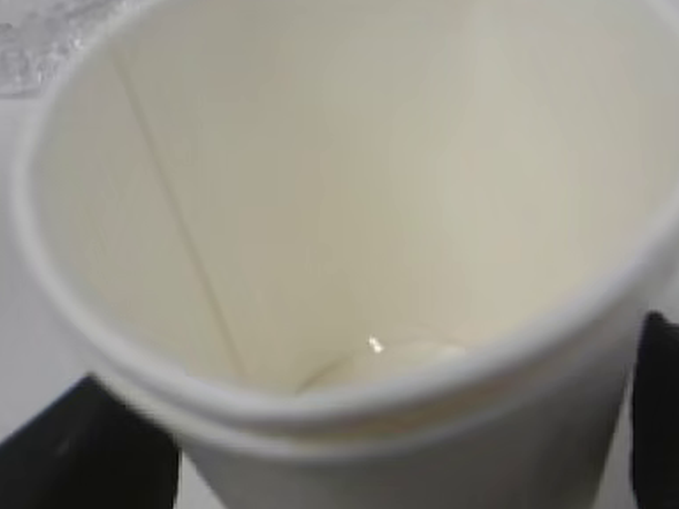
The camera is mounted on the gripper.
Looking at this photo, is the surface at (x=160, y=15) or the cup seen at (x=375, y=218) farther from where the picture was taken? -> The more distant is the cup seen at (x=375, y=218).
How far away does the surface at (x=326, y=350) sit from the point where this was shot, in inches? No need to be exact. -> Its depth is about 6 in.
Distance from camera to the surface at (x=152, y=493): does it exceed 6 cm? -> yep
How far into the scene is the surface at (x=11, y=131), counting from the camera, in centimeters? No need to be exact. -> 24 cm.
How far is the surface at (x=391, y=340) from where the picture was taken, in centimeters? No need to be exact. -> Approximately 16 cm.
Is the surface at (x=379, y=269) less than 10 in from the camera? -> yep
